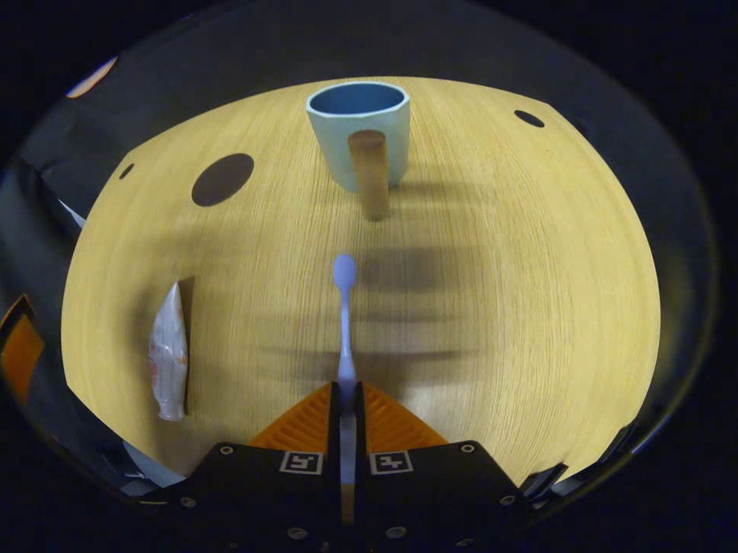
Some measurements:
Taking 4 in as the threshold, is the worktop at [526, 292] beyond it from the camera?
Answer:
yes
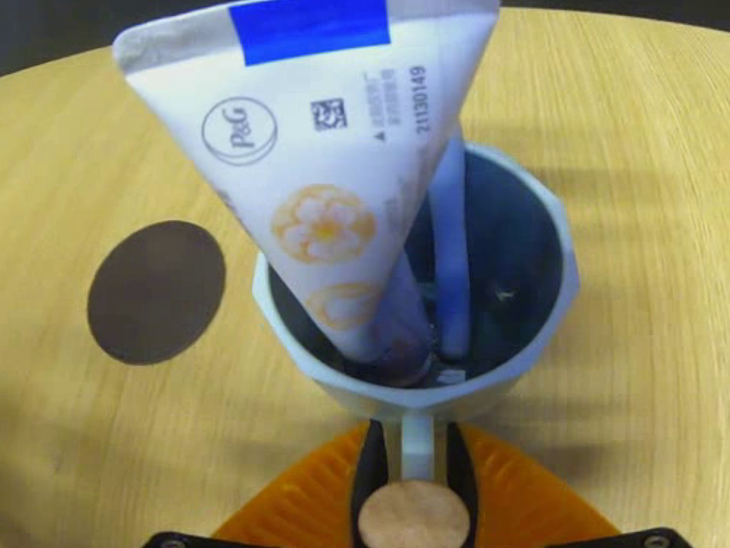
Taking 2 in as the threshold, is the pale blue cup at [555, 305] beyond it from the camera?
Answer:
yes
